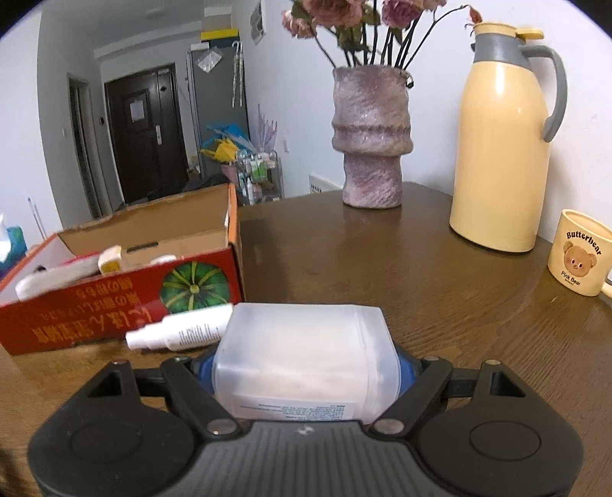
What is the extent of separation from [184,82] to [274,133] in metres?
2.965

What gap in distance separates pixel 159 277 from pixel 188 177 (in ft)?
14.732

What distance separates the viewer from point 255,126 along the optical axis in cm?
230.2

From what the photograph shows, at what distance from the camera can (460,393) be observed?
0.082 meters

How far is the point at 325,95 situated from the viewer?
1.037 metres

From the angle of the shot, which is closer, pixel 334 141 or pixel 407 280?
pixel 407 280

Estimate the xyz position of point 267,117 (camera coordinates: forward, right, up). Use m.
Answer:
(1.899, -0.302, 1.200)

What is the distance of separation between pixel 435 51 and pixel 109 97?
15.396 feet

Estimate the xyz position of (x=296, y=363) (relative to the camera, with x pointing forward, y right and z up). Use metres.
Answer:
(0.103, -0.004, -0.033)

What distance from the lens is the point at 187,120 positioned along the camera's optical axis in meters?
3.670

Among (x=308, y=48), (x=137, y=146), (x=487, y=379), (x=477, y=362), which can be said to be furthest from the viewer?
(x=137, y=146)

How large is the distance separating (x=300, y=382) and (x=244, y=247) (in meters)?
0.290

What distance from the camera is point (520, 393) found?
2.46 inches

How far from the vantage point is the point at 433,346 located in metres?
0.199

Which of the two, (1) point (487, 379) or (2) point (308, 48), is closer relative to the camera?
(1) point (487, 379)

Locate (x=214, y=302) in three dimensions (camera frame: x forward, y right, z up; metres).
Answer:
(0.224, -0.076, -0.022)

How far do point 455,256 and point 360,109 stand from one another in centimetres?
25.4

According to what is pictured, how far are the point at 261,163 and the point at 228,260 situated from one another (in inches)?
67.12

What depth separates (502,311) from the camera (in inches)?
8.73

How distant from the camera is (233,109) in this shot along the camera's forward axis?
2443 millimetres

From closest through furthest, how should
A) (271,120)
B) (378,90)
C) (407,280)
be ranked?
(407,280) → (378,90) → (271,120)

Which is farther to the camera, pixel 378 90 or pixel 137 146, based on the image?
pixel 137 146

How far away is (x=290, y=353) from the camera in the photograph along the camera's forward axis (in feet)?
0.352
